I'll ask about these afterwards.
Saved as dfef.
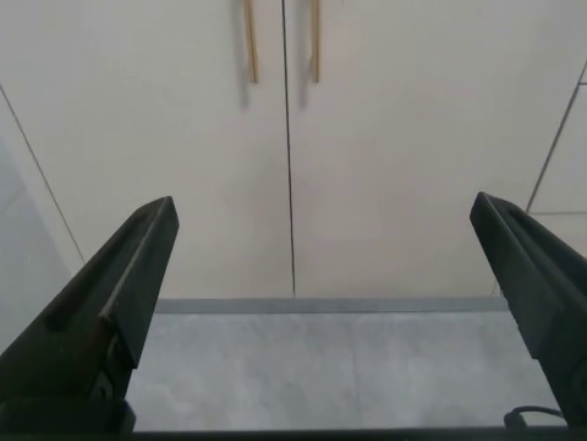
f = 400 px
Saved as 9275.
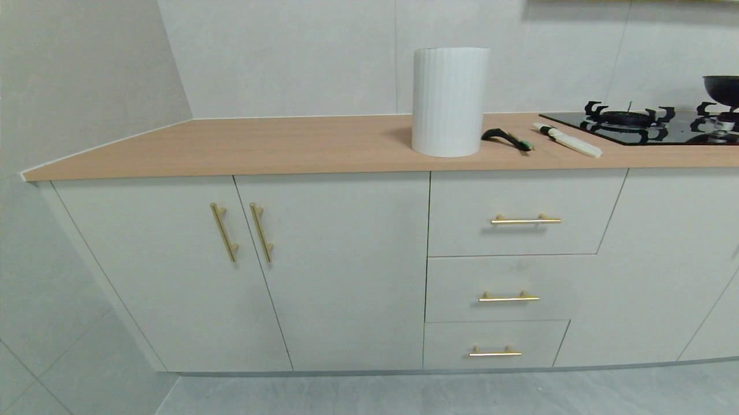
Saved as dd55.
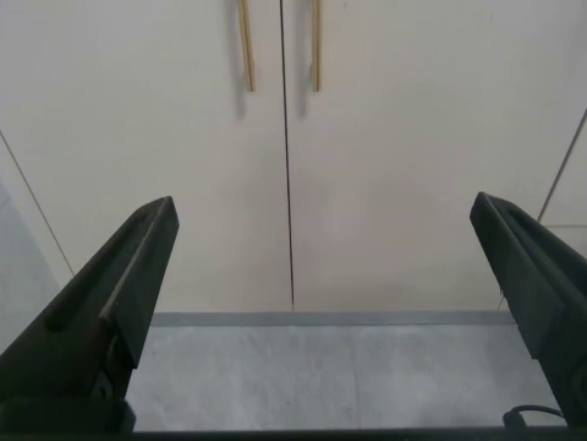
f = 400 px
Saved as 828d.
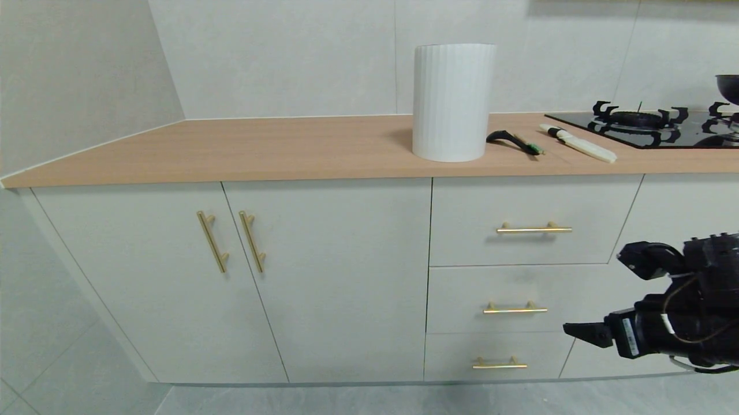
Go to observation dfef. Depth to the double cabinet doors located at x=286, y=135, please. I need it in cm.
58.8 centimeters.

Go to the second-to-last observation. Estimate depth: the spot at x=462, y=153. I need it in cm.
56.1 centimeters.

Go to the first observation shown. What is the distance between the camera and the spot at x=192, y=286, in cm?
80.3 centimeters.

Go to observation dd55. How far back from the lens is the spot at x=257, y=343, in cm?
87.6 centimeters.

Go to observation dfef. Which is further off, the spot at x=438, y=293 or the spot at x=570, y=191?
The spot at x=438, y=293.

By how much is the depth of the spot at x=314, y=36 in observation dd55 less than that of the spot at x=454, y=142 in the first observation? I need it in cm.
13.7 centimeters.

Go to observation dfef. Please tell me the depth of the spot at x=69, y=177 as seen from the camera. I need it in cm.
63.6 centimeters.

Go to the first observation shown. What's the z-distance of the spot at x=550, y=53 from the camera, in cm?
51.4 centimeters.

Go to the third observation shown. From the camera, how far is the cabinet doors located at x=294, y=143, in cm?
55.4 centimeters.

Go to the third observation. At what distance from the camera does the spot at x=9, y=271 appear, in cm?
62.8 centimeters.

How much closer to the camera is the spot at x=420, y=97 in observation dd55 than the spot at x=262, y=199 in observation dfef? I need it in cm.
15.4 centimeters.

